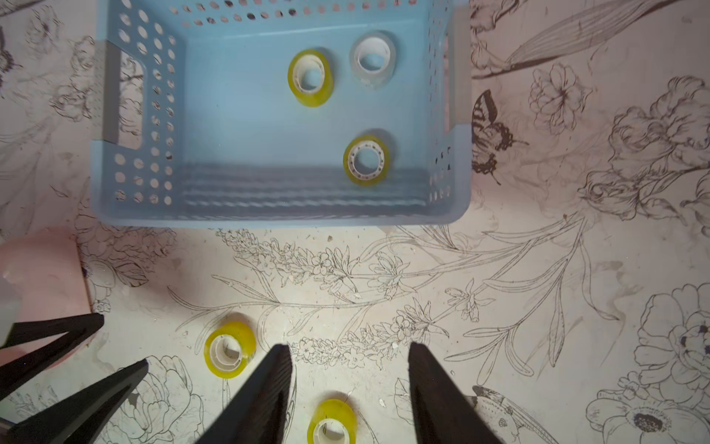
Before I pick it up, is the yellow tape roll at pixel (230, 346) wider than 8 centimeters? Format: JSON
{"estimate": false}
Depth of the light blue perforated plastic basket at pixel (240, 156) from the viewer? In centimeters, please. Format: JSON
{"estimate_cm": 27.8}
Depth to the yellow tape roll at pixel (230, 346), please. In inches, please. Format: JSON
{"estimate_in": 10.8}
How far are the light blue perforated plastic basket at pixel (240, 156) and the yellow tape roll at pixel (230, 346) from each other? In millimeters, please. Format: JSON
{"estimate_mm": 196}
